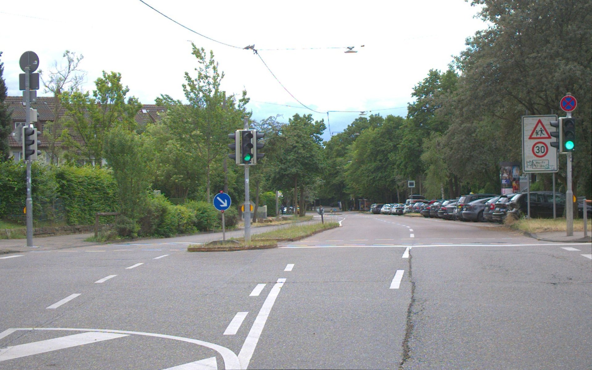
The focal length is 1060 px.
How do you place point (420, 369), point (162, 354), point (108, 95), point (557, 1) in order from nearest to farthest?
1. point (420, 369)
2. point (162, 354)
3. point (557, 1)
4. point (108, 95)

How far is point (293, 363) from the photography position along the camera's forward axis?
8347mm

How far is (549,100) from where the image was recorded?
136 ft

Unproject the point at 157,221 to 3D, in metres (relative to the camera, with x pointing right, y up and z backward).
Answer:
(-4.73, -1.39, -36.64)

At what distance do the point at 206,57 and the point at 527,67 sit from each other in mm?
17650

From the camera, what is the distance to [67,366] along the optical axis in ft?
27.5

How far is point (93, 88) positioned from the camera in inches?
2673

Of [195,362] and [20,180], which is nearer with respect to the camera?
[195,362]

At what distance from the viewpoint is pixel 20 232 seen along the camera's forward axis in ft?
108

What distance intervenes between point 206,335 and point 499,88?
28.2 meters

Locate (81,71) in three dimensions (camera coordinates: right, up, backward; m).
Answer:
(-13.56, 6.99, -67.44)

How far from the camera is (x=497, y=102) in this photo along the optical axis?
36281 millimetres

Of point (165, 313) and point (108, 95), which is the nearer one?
point (165, 313)

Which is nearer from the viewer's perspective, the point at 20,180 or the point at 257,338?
the point at 257,338

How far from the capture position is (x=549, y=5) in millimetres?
35151

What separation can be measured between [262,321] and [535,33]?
90.9ft

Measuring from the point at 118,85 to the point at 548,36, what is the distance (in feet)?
118

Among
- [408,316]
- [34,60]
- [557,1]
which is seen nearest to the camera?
[408,316]

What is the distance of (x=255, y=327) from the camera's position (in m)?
10.2

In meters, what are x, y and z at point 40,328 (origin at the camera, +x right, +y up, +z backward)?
(-2.50, -1.45, -10.44)

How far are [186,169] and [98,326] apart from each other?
47.9m

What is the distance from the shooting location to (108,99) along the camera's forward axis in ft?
219

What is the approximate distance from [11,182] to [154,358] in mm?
28044
